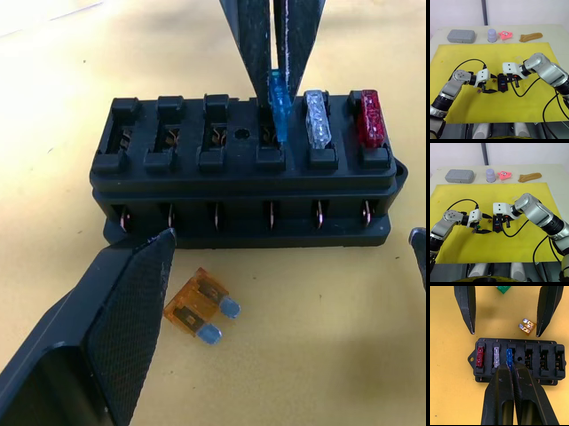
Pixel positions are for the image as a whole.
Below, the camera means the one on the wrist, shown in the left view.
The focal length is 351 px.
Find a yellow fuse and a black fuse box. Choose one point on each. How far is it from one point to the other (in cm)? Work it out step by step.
Yellow fuse: pixel (198, 311), depth ≈ 10.5 cm
Black fuse box: pixel (243, 177), depth ≈ 10.0 cm
Gap in the image plane ≈ 4.2 cm
Depth gap = 10.5 − 10.0 = 0.5 cm
Straight-line distance = √(gap in the image plane² + depth gap²) = √(4.2² + 0.5²) = 4.2 cm
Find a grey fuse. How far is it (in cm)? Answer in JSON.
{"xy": [318, 118], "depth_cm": 10.2}
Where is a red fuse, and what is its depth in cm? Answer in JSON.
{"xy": [371, 119], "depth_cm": 10.2}
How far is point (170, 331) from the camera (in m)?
0.104
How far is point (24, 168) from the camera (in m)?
0.141
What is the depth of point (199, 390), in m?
0.095
